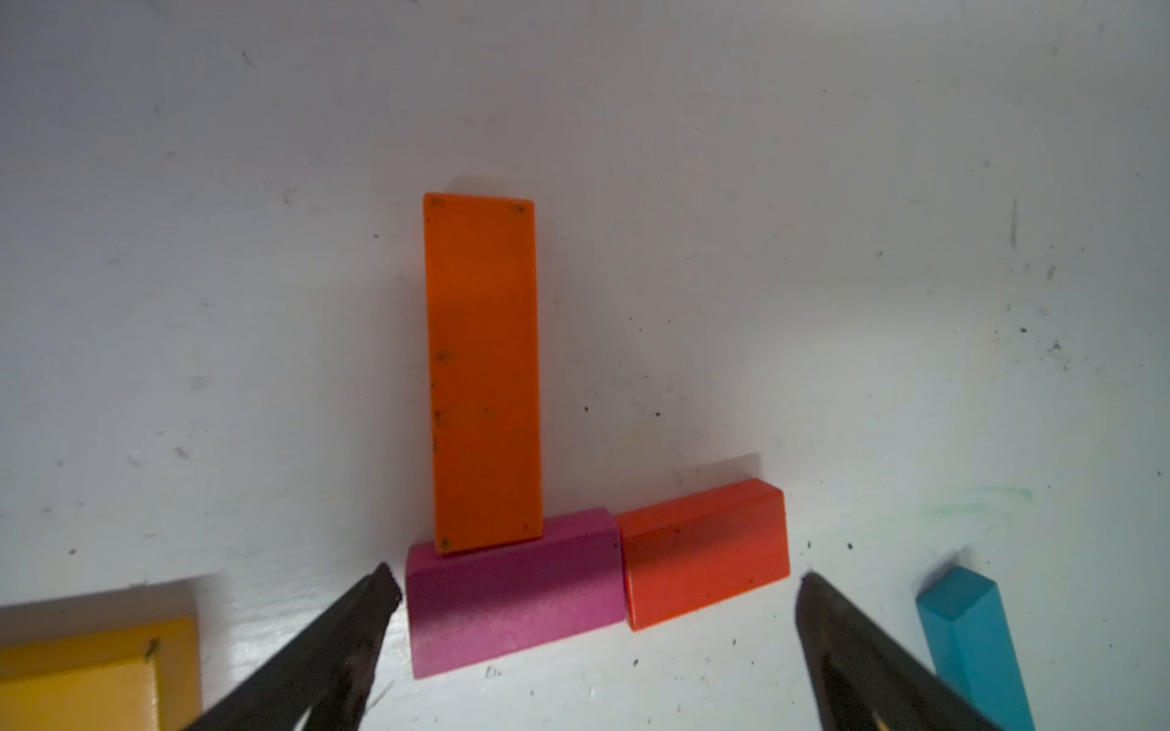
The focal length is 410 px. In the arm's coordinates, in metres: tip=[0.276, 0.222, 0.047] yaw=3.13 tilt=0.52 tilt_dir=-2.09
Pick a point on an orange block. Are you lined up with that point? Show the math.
Orange block: at (485, 373)
Where the gripper would land: (562, 546)
Offset right in the image: about -0.022 m
Offset up in the image: about 0.048 m
Image right, in the arm's axes = (cos(yaw), sin(yaw)) = (cos(3.13), sin(3.13)) = (-1.000, 0.012)
Image up, in the arm's axes = (-sin(yaw), cos(yaw)) = (-0.012, -1.000)
Move = offset right * image right + offset up * image up = -0.022 * (-1.000, 0.012) + 0.048 * (-0.012, -1.000) = (0.021, -0.048) m
Goal = tip + move = (0.276, 0.222) + (0.021, -0.048) = (0.297, 0.174) m
Length of the move = sqrt(0.021^2 + (-0.048)^2) = 0.052 m
Lined up (within 0.02 m)? 0.052 >= 0.02, so no
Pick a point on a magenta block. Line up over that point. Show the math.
Magenta block: at (513, 589)
Where the gripper would land: (562, 546)
Offset right in the image: about -0.014 m
Offset up in the image: about -0.009 m
Image right, in the arm's axes = (cos(yaw), sin(yaw)) = (cos(3.13), sin(3.13)) = (-1.000, 0.012)
Image up, in the arm's axes = (-sin(yaw), cos(yaw)) = (-0.012, -1.000)
Move = offset right * image right + offset up * image up = -0.014 * (-1.000, 0.012) + (-0.009) * (-0.012, -1.000) = (0.014, 0.009) m
Goal = tip + move = (0.276, 0.222) + (0.014, 0.009) = (0.290, 0.231) m
Length of the move = sqrt(0.014^2 + 0.009^2) = 0.017 m
Lined up before moving (within 0.02 m)? 0.017 < 0.02, so yes
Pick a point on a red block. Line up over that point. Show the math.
Red block: at (702, 549)
Where the gripper would land: (562, 546)
Offset right in the image: about 0.046 m
Offset up in the image: about -0.005 m
Image right, in the arm's axes = (cos(yaw), sin(yaw)) = (cos(3.13), sin(3.13)) = (-1.000, 0.012)
Image up, in the arm's axes = (-sin(yaw), cos(yaw)) = (-0.012, -1.000)
Move = offset right * image right + offset up * image up = 0.046 * (-1.000, 0.012) + (-0.005) * (-0.012, -1.000) = (-0.046, 0.006) m
Goal = tip + move = (0.276, 0.222) + (-0.046, 0.006) = (0.230, 0.228) m
Length of the move = sqrt((-0.046)^2 + 0.006^2) = 0.046 m
Lined up before moving (within 0.02 m)? 0.046 >= 0.02, so no
